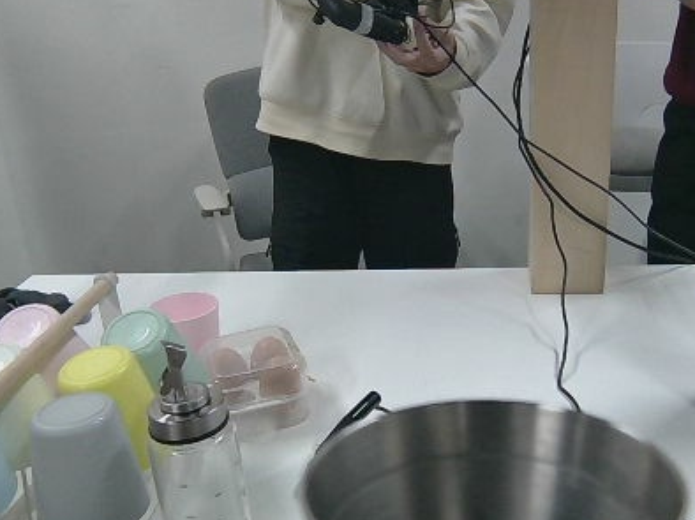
**Question:** Distance of the spot at pixel column 293, row 2 from the lens?
**Answer:** It's 1.24 m away.

**Question:** Camera distance of the spot at pixel column 2, row 309?
**Answer:** Its depth is about 1.05 m.

**Question:** Estimate depth: the spot at pixel column 396, row 330.
**Answer:** Depth: 0.98 m.

